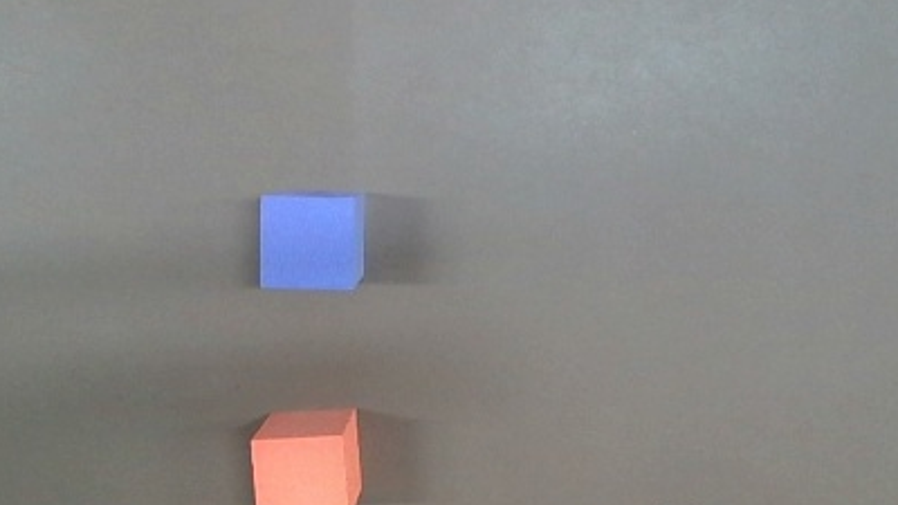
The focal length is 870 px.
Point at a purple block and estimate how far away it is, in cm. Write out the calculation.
Position in the image: (313, 241)
Opposite edges: (259, 242), (364, 242)
Size in the image = 364 - 259 = 105 px
True size ≈ 6.7 cm
Depth = focal length · true size / size in the image = 870 · 6.7 / 105 = 55.5 cm
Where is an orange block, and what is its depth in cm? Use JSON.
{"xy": [306, 467], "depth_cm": 57.2}
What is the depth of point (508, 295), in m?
0.62
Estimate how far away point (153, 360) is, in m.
0.63
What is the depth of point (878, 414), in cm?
62.1
